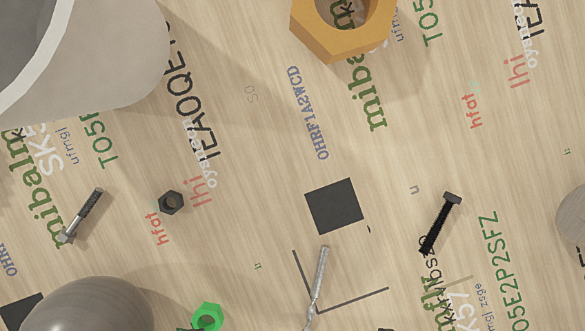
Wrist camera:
direct distance the bolt seen at (439, 222)–the nut seen at (210, 310) ... 11.3 cm
camera-to-bolt seen at (439, 222) distance ... 14.9 cm
true distance the point at (378, 281) to the cup seen at (77, 57) ... 14.8 cm
distance from the point at (334, 66) to the point at (113, 152) ... 10.7 cm
Euclidean the point at (450, 168)–the point at (473, 83) ... 4.0 cm
depth reading for the nut seen at (210, 310) ... 15.0 cm
